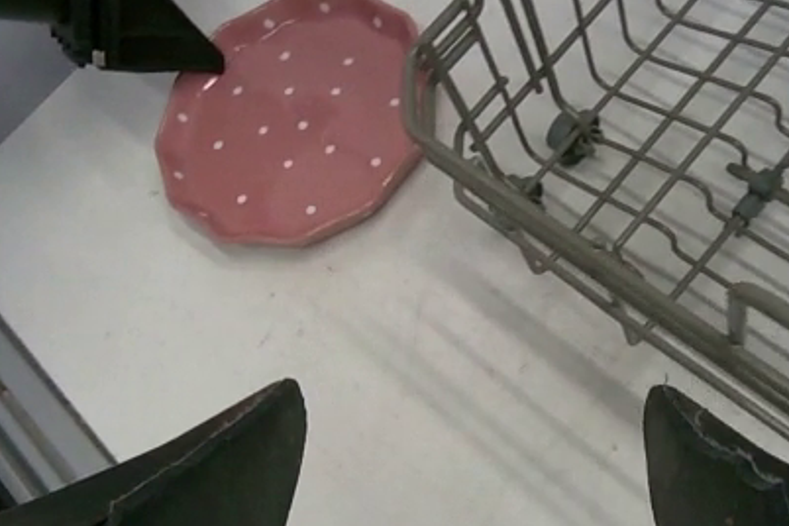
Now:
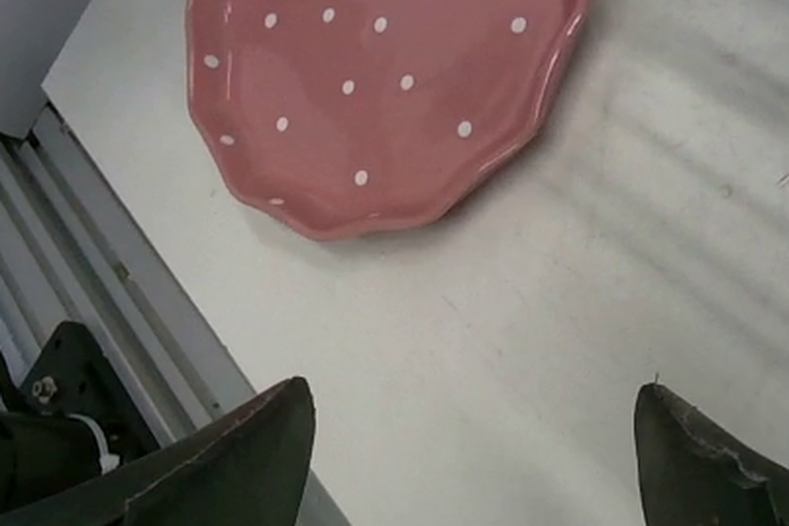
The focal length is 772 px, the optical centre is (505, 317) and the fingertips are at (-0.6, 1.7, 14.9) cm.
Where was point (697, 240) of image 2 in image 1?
[470, 400]
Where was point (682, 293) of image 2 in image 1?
[459, 434]
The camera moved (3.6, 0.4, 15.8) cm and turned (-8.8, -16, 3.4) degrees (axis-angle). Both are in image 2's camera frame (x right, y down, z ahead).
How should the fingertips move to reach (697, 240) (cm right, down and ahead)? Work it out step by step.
In image 1: (470, 400)
Lens distortion: small
Without the rotation = (470, 400) rotated by (8.8, 16, -3.4) degrees = (691, 276)
Parallax in y = 276 - 240 = 36 px
Pixels from centre = 276 - 317 = -41 px
Depth = (focal length * move down - pixels from centre * move ahead) / parallax = (772 * 0.4 - (-41) * 15.8) / 36 = (308.8 - (-647.8)) / 36 = 956.6 / 36 = 26.6 cm
Right of the camera = (x - centre x) * depth / focal length = (697 - 505) * 26.6 / 772 = 6.6 cm
Down from the camera = (y - centre y) * depth / focal length = (240 - 317) * 26.6 / 772 = -2.7 cm
Offset = (right, down, depth) - fingertips = (6.6, -2.7, 26.6) - (-0.6, 1.7, 14.9) = (7.2, -4.4, 11.7) cm
Between the fingers? no
